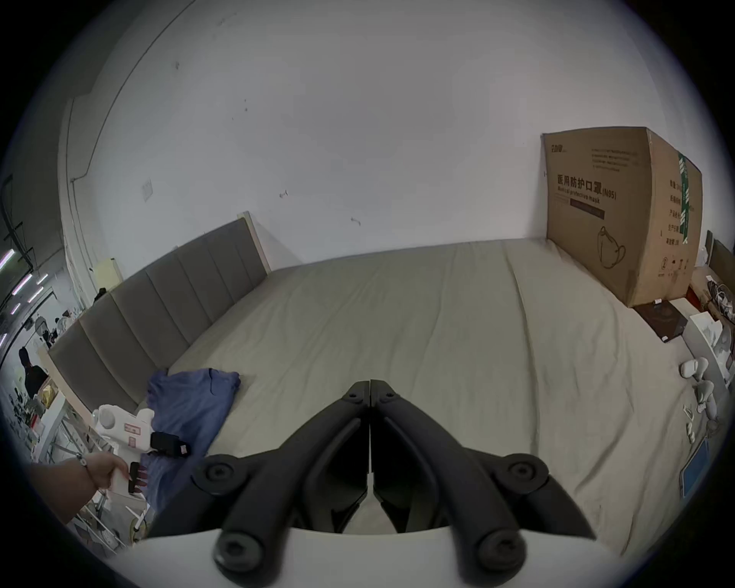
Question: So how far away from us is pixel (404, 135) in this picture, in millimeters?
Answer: ~747 mm

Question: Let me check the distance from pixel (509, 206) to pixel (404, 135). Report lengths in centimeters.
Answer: ~56.2 cm

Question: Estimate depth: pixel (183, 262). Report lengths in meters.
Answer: ~0.672 m

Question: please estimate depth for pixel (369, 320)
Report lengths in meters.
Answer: ~0.563 m

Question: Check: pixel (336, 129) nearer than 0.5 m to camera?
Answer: no

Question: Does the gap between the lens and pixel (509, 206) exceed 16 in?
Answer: yes

